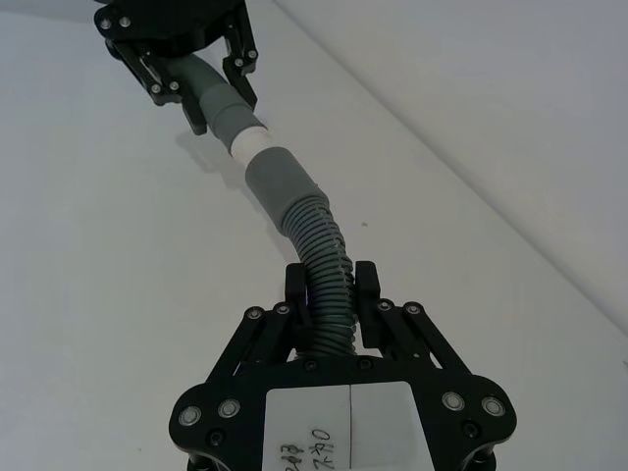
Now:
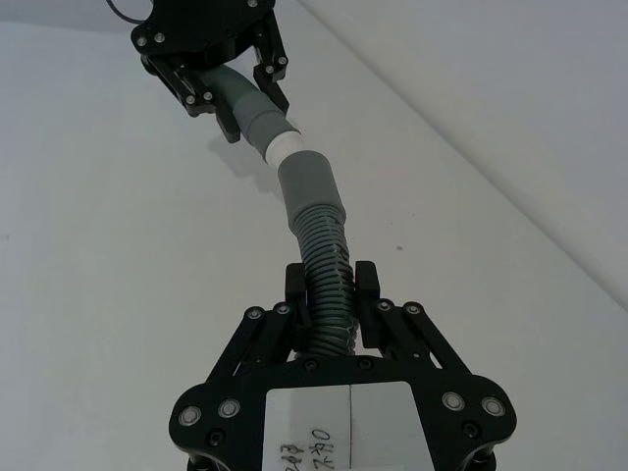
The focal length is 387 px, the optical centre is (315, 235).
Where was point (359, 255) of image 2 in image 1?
hidden
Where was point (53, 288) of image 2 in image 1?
[27, 257]
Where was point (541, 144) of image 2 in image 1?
[492, 127]
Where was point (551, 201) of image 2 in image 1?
[502, 179]
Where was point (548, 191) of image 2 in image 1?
[499, 171]
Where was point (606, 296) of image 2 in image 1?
[548, 263]
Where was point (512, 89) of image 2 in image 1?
[467, 76]
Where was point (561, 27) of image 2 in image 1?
[508, 20]
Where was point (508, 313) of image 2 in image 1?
[464, 277]
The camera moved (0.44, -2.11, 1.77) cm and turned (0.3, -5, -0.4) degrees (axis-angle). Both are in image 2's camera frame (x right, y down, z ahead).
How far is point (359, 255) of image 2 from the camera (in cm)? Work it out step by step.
Same point in image 1: hidden, so can't triangulate
Depth ≈ 30.2 cm
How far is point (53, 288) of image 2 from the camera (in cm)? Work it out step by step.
Same point in image 1: (27, 257)
Lens distortion: small
Corrected for the turn = (27, 257) rotated by (-0.3, 5, 0.4) degrees = (76, 256)
Disparity in y = 256 - 288 = -32 px
Pixels from centre = 256 - 235 = 21 px
Depth = (focal length * move down - pixels from centre * move ahead) / disparity = (387 * (-2.11) - 21 * 1.77) / (-32) = (-816.57 - 37.17) / (-32) = -853.74 / (-32) = 26.7 cm
